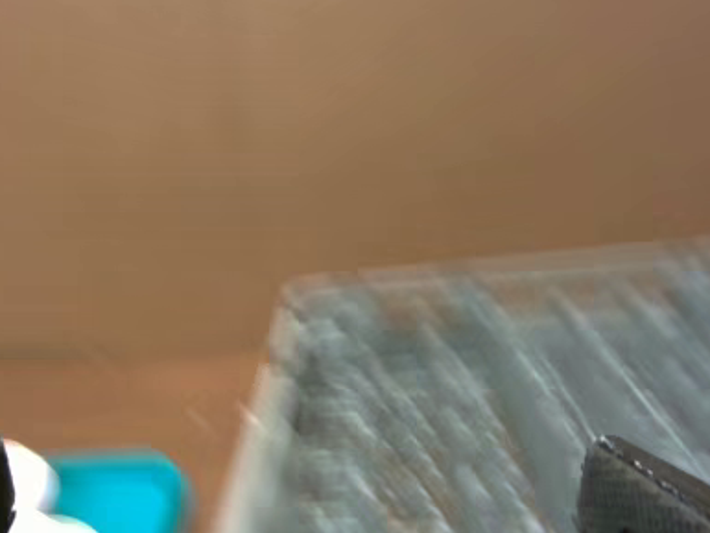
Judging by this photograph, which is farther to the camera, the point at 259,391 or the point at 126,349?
the point at 126,349

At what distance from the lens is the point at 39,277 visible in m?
0.671

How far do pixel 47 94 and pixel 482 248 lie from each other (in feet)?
1.590

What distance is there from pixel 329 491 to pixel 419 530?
74mm

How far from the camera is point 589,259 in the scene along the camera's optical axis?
613 millimetres

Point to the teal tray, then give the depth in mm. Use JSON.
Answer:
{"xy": [124, 489], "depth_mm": 464}

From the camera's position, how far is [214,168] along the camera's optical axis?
61.3 centimetres

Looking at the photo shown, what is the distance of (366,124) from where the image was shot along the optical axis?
589 mm

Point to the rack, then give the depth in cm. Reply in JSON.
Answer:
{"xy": [576, 399], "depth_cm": 53.4}

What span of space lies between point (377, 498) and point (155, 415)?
25.6 cm

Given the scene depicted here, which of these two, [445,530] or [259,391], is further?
[259,391]

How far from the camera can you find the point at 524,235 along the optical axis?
611mm

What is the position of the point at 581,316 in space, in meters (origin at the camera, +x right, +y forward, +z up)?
(0.196, 0.546, -0.043)

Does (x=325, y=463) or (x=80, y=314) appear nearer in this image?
(x=325, y=463)

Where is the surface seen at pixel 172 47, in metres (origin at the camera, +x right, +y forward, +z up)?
(-0.184, 0.577, 0.221)

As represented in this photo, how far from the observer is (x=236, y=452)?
0.514 m

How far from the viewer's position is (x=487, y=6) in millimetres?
547

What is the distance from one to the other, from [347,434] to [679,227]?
370 mm

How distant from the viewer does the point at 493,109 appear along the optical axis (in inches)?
22.66
